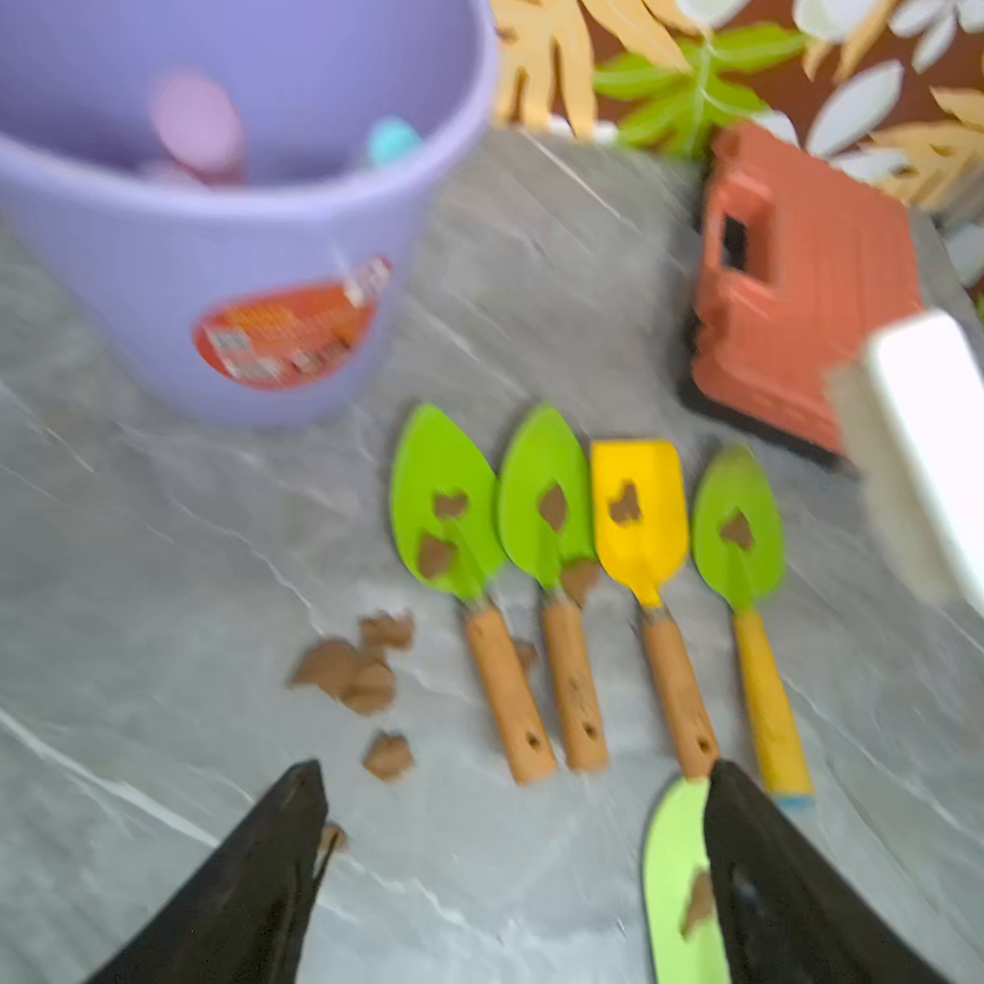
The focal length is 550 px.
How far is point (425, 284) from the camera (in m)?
0.39
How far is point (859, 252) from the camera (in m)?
0.46
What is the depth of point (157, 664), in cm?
26.0
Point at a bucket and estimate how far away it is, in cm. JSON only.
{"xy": [238, 289], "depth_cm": 19.4}
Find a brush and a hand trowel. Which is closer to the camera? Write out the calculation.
Brush: pixel (954, 510), depth ≈ 15.9 cm
Hand trowel: pixel (544, 483), depth ≈ 35.1 cm
Compare the depths: 15.9 < 35.1
Answer: brush
